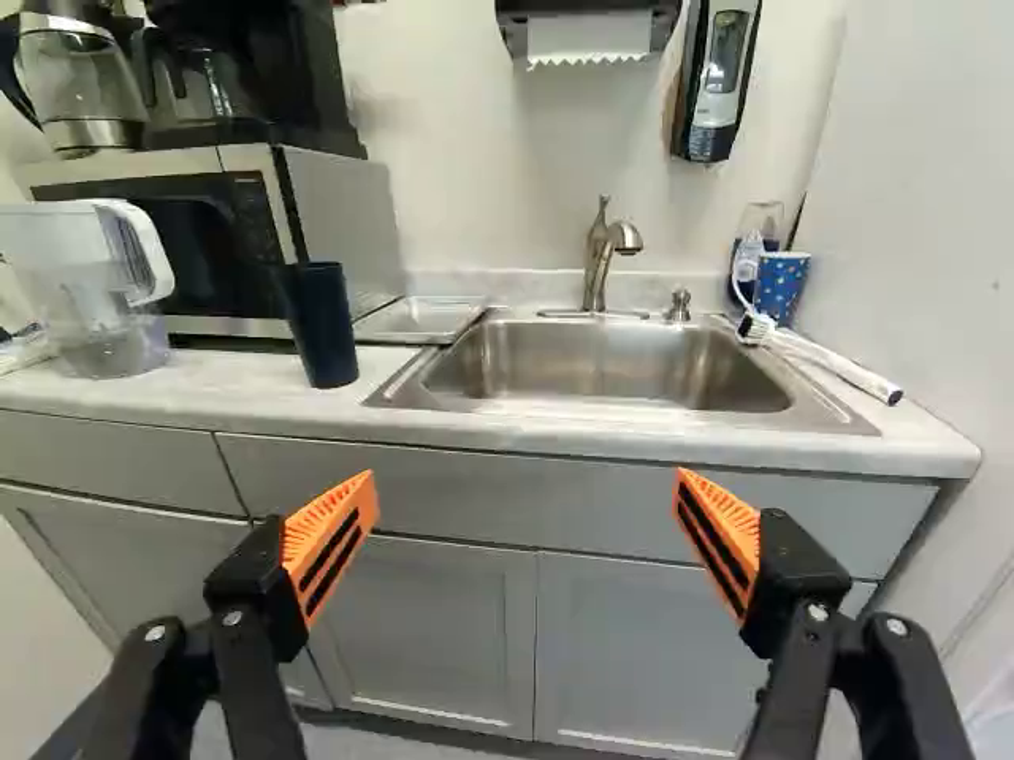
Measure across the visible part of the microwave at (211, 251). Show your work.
True size ≈ 27.8 cm
Endpoints: (206, 146), (216, 334)
Apparent size = √((216 - 206)² + (334 - 146)²) = 188 px
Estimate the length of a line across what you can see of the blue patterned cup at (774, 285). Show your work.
True size ≈ 7.6 cm
Endpoints: (757, 282), (800, 290)
Apparent size = √((800 - 757)² + (290 - 282)²) = 44 px
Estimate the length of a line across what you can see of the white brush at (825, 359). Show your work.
True size ≈ 24.6 cm
Endpoints: (740, 322), (902, 393)
Apparent size = √((902 - 740)² + (393 - 322)²) = 177 px
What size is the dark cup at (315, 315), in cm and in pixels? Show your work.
True size ≈ 15.6 cm
Endpoints: (307, 263), (328, 386)
Apparent size = √((328 - 307)² + (386 - 263)²) = 125 px
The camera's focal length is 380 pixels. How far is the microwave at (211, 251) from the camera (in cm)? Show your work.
Distance = focal length · true size / apparent size = 380 · 27.8 / 188 = 56.2 cm
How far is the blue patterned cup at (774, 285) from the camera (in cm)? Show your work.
Distance = focal length · true size / apparent size = 380 · 7.6 / 44 = 65.6 cm
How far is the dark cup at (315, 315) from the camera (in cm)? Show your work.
Distance = focal length · true size / apparent size = 380 · 15.6 / 125 = 47.4 cm
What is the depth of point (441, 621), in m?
0.545
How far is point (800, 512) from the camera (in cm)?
40.3
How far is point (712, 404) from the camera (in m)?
0.682
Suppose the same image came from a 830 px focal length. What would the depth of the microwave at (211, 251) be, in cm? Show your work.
Distance = focal length · true size / apparent size = 830 · 27.8 / 188 = 122.7 cm
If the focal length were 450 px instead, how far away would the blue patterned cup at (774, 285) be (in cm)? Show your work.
Distance = focal length · true size / apparent size = 450 · 7.6 / 44 = 77.7 cm
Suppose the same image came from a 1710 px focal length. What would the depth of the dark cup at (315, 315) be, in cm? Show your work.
Distance = focal length · true size / apparent size = 1710 · 15.6 / 125 = 213.4 cm
